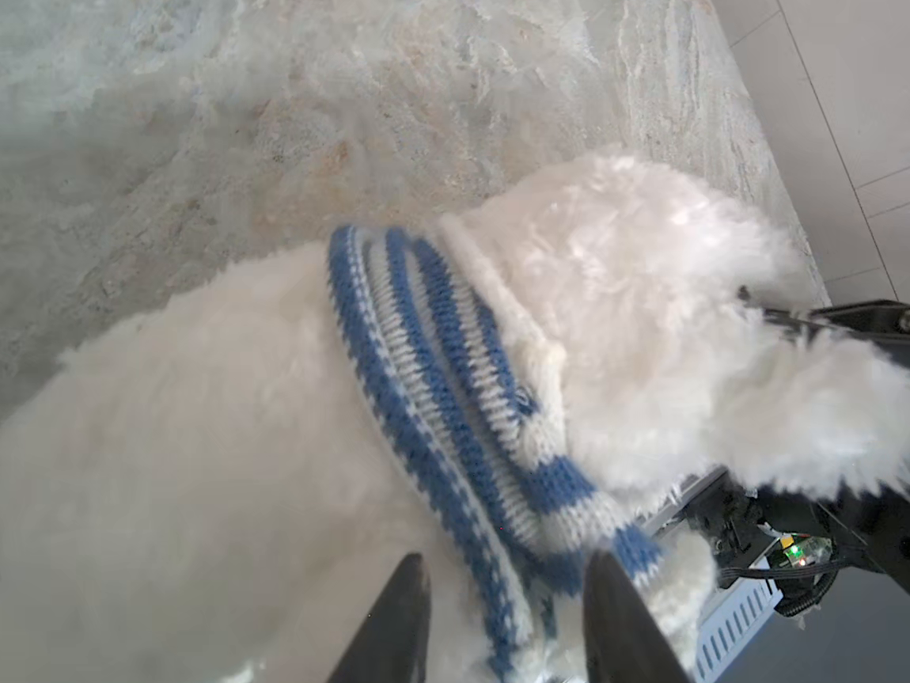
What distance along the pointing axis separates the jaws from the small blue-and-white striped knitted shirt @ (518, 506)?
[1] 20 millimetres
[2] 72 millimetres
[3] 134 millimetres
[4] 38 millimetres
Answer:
1
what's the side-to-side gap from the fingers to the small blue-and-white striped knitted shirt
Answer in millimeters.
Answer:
Right: 4 millimetres.
